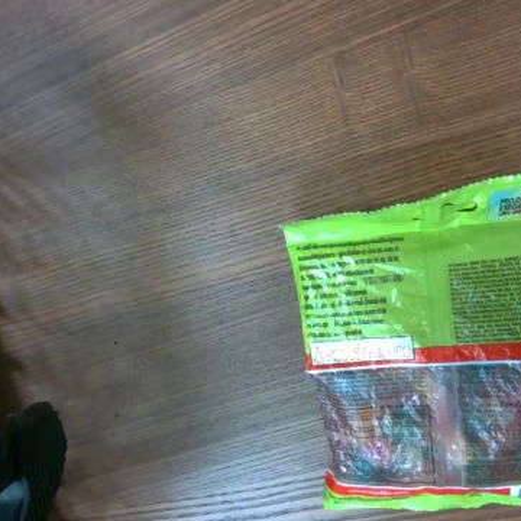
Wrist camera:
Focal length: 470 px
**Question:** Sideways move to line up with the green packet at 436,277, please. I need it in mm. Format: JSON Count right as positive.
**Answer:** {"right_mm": 64}

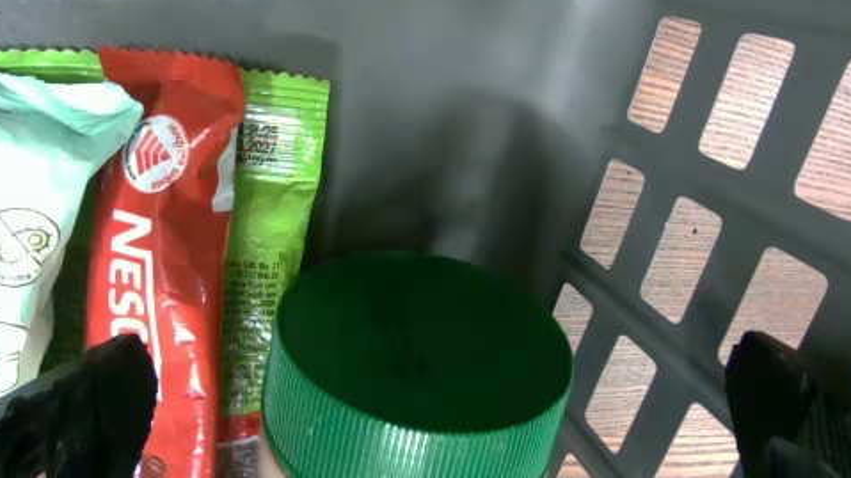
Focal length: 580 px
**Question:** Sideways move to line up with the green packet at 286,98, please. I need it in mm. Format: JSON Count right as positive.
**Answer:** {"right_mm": -35}

